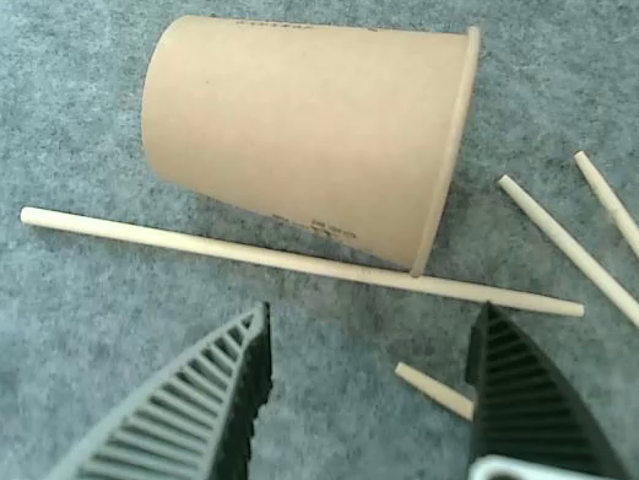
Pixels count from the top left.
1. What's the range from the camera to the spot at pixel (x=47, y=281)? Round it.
0.18 m.
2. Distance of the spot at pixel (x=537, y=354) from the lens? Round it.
0.11 m.
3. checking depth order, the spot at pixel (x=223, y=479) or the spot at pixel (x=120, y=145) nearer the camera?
The spot at pixel (x=223, y=479).
